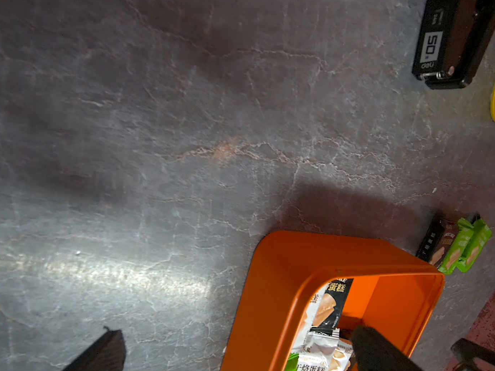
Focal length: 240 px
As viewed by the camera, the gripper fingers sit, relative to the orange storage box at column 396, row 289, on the left.
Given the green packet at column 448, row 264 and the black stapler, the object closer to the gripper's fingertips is the black stapler.
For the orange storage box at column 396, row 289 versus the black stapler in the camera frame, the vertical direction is down.
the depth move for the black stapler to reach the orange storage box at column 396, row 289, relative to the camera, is farther
